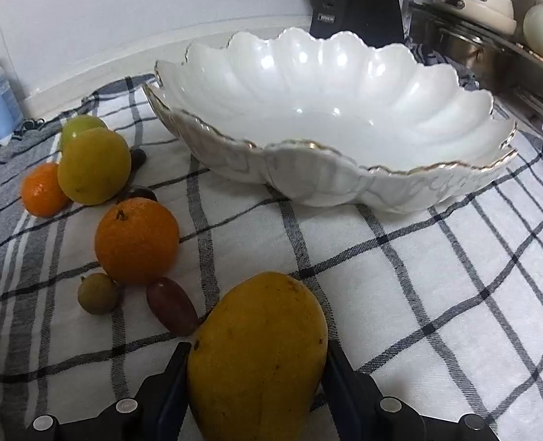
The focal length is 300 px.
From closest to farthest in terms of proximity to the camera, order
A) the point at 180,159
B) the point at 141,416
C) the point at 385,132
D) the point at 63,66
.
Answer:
1. the point at 141,416
2. the point at 180,159
3. the point at 385,132
4. the point at 63,66

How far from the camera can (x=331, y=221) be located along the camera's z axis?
0.181 meters

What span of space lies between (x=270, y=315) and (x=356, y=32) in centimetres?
48.2

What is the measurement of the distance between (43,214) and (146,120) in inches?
5.90

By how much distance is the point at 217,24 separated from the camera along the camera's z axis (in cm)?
42.7

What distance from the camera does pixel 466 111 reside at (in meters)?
0.220

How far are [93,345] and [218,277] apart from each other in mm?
78

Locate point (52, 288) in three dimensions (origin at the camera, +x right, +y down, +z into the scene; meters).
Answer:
(-0.139, 0.038, 0.149)

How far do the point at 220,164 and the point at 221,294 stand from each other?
70mm

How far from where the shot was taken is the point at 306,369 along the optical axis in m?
0.088

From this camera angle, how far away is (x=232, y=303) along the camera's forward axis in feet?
0.333

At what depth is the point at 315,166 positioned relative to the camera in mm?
118

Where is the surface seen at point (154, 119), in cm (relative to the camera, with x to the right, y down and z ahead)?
(-12.1, -11.1, 28.7)

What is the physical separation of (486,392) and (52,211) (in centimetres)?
31.0

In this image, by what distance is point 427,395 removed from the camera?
0.356 feet

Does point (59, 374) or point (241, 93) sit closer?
point (59, 374)

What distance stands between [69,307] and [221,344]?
115 millimetres

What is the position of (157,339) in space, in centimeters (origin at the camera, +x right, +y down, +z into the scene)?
(-5.6, 5.7, 13.0)

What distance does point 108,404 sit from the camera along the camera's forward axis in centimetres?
10.5

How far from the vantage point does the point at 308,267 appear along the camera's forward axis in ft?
0.521

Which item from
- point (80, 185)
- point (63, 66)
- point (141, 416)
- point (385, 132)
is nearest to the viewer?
point (141, 416)

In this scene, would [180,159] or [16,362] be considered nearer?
[16,362]

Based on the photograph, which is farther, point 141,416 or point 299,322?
point 299,322
